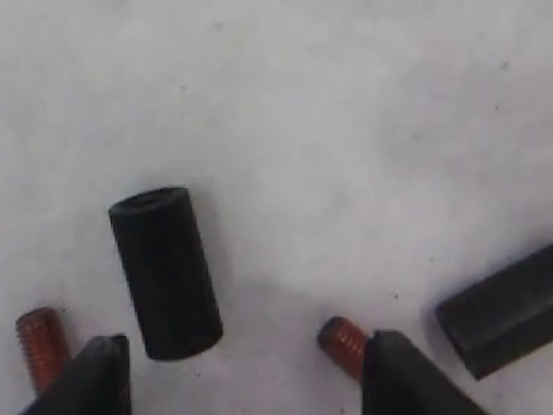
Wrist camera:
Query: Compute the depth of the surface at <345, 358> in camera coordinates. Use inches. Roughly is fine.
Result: Estimated at 7 inches.
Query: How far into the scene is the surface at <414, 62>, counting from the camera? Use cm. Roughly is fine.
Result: Approximately 16 centimeters.
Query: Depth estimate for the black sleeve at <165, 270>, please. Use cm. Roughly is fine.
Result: 15 centimeters from the camera.
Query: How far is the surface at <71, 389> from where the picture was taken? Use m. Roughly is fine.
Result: About 0.10 meters from the camera.
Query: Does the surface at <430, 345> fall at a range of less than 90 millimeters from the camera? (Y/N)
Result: N
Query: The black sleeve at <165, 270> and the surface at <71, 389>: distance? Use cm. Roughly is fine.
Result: Straight line: 5 centimeters.
